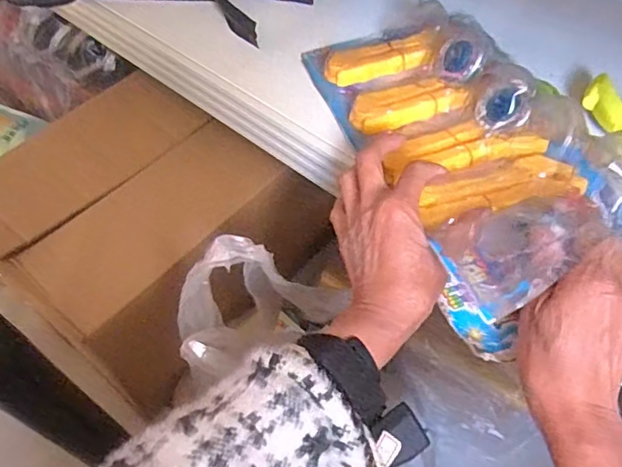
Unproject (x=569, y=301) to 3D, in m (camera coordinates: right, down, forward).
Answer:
(0.150, 0.039, 0.325)

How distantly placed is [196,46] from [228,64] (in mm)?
47

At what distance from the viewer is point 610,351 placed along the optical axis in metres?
0.320

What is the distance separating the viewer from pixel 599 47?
558 millimetres

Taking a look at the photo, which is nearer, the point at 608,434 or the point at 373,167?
the point at 608,434

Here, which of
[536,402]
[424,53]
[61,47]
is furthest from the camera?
[61,47]

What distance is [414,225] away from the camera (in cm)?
36.6

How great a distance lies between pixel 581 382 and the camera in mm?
312

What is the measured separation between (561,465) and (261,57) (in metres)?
0.417

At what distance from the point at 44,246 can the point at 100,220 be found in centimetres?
6.0

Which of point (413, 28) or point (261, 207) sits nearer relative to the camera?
point (413, 28)

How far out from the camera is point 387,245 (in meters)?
0.367

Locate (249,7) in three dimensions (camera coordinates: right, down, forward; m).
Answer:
(-0.065, -0.236, 0.558)

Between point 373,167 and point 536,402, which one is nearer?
point 536,402

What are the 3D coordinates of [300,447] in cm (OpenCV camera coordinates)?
(-0.6, 11.5, 29.7)

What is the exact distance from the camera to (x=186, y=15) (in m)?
0.567

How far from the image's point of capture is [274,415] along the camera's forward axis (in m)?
0.299

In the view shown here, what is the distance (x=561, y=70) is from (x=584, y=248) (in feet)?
0.836

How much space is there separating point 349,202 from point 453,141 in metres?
0.109

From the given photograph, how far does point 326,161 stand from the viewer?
1.578ft

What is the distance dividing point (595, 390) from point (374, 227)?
159 millimetres

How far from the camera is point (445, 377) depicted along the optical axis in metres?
0.596

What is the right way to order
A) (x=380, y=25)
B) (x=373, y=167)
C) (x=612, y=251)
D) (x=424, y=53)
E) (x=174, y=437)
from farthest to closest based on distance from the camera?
1. (x=380, y=25)
2. (x=424, y=53)
3. (x=373, y=167)
4. (x=612, y=251)
5. (x=174, y=437)
